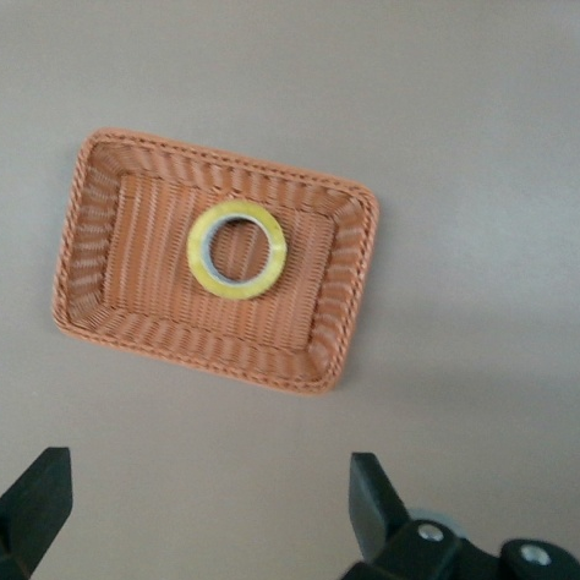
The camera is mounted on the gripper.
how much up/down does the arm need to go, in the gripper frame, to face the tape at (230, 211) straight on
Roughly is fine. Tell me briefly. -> Just 13 cm up.
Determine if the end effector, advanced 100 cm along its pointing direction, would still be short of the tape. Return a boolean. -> False
